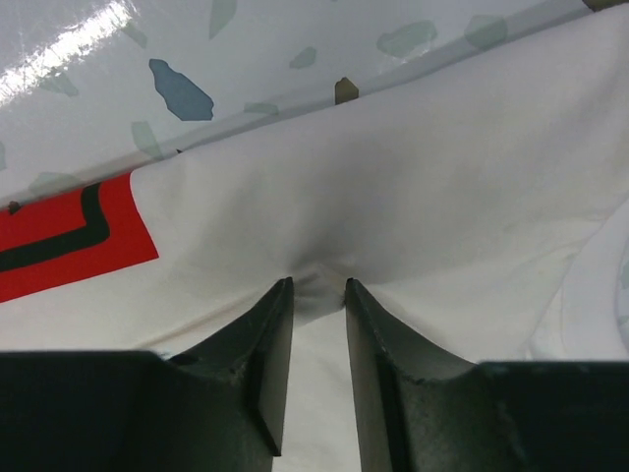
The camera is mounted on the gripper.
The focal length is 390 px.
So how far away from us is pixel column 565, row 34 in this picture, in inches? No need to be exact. 4 in
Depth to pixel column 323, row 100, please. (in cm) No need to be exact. 12 cm
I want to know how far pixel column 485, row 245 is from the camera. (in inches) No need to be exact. 5 in
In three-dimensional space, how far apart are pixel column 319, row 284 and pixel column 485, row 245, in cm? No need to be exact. 6 cm
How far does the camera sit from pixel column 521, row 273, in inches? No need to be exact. 6 in
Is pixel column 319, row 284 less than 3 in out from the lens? Nope
